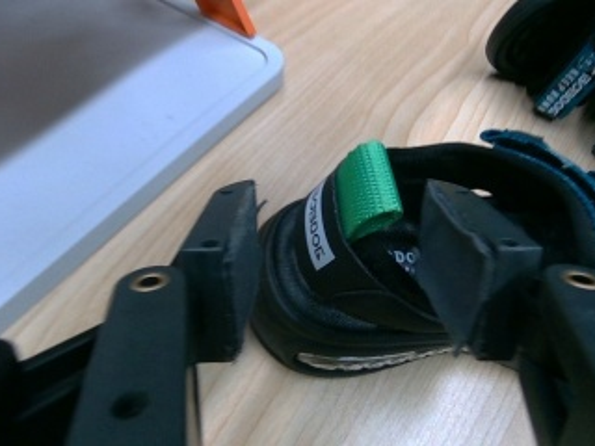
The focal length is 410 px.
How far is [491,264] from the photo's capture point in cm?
7.5

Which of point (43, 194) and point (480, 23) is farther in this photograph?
point (480, 23)

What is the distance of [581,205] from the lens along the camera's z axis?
107 millimetres

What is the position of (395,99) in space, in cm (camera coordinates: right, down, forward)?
(6.1, -7.7, 25.0)

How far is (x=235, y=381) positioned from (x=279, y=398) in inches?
0.71

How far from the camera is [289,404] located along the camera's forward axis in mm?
152

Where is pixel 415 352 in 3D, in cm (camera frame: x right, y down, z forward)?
(4.3, 4.7, 14.5)

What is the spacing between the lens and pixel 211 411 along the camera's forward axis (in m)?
0.148

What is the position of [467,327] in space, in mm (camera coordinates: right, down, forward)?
(35, 22, 82)

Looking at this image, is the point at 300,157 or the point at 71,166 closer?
the point at 71,166

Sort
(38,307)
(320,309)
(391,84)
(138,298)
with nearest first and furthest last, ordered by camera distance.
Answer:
1. (138,298)
2. (320,309)
3. (38,307)
4. (391,84)

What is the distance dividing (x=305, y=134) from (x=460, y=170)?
0.113 meters

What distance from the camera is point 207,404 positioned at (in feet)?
0.490

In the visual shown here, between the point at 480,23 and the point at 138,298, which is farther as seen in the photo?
the point at 480,23

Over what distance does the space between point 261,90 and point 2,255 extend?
146 millimetres

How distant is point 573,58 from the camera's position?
213mm

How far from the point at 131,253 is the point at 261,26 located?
0.604 ft

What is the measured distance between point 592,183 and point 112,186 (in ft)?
0.605

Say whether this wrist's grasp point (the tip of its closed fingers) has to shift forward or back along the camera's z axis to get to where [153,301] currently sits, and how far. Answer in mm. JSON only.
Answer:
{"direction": "back", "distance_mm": 38}

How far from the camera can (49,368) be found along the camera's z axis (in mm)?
67

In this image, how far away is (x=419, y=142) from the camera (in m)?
0.232

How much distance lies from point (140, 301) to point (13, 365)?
19mm

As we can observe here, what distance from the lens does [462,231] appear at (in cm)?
8.4

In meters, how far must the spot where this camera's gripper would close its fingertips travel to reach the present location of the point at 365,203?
0.012

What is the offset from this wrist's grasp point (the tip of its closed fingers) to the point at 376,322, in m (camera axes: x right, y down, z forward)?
(0.018, 0.038, 0.026)

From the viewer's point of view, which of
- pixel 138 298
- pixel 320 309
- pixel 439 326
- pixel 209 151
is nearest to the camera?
pixel 138 298

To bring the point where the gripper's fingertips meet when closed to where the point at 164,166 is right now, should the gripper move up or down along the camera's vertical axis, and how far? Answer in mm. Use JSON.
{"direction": "up", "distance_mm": 22}
